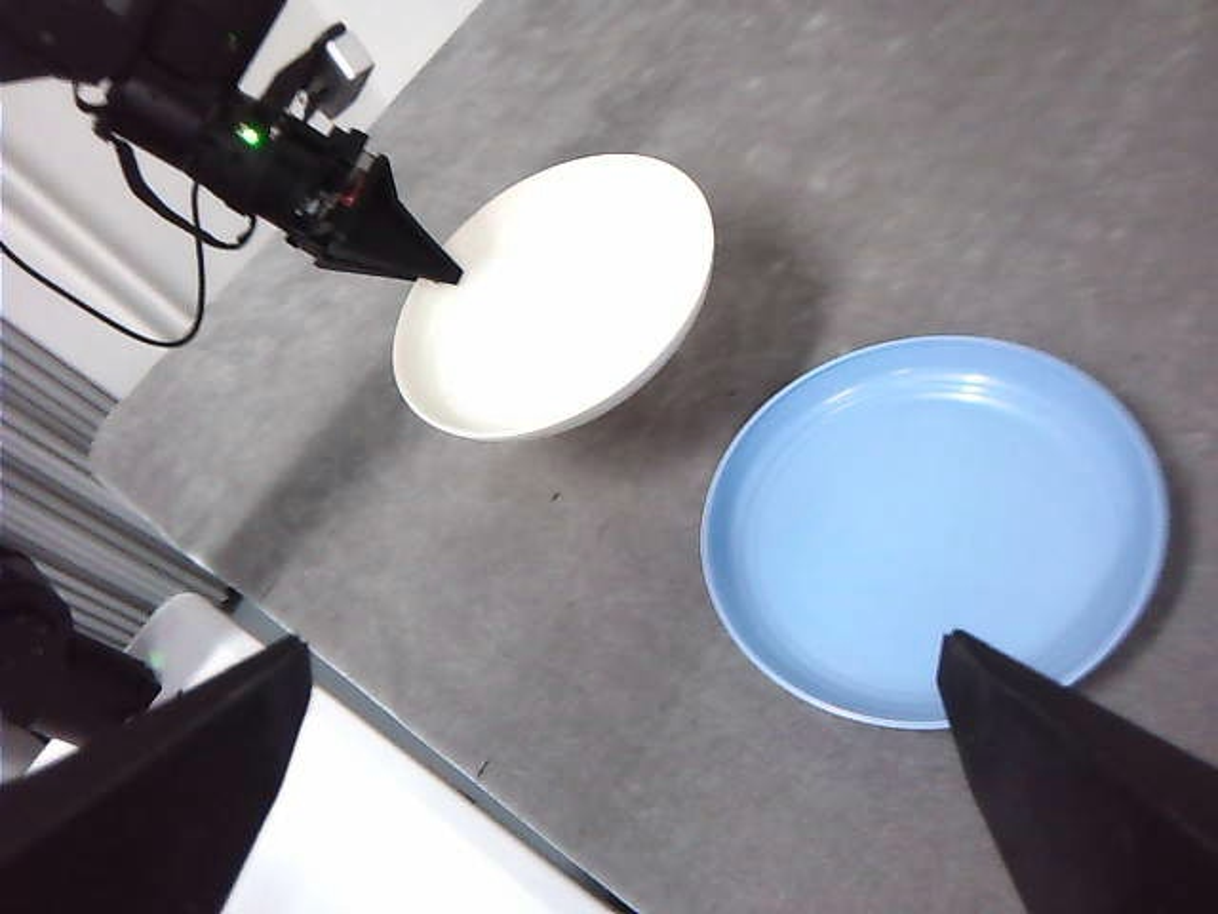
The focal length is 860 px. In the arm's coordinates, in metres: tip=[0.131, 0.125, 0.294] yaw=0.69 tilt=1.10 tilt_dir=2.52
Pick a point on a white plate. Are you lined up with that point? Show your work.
White plate: at (556, 292)
Spot straight below the gripper: below the image
Offset right in the image ≈ -0.133 m
Offset up in the image ≈ 0.331 m
Image right, in the arm's axes = (cos(yaw), sin(yaw)) = (cos(0.69), sin(0.69)) = (0.771, 0.637)
Image up, in the arm's axes = (-sin(yaw), cos(yaw)) = (-0.637, 0.771)
Move = offset right × image right + offset up × image up = -0.133 × (0.771, 0.637) + 0.331 × (-0.637, 0.771) = (-0.313, 0.170) m
Target = tip + move = (0.131, 0.125) + (-0.313, 0.170) = (-0.182, 0.295) m
Length of the move = √((-0.313)² + 0.170²) = 0.356 m
Lined up (within 0.02 m)? 0.356 ≥ 0.02, so no
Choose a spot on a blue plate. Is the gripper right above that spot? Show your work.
Blue plate: at (937, 526)
Spot straight below the gripper: below the image
Offset right in the image ≈ 0.037 m
Offset up in the image ≈ 0.170 m
Image right, in the arm's axes = (cos(yaw), sin(yaw)) = (cos(0.69), sin(0.69)) = (0.771, 0.637)
Image up, in the arm's axes = (-sin(yaw), cos(yaw)) = (-0.637, 0.771)
Move = offset right × image right + offset up × image up = 0.037 × (0.771, 0.637) + 0.170 × (-0.637, 0.771) = (-0.080, 0.155) m
Target = tip + move = (0.131, 0.125) + (-0.080, 0.155) = (0.051, 0.280) m
Length of the move = √((-0.080)² + 0.155²) = 0.174 m
Lined up (within 0.02 m)? 0.174 ≥ 0.02, so no
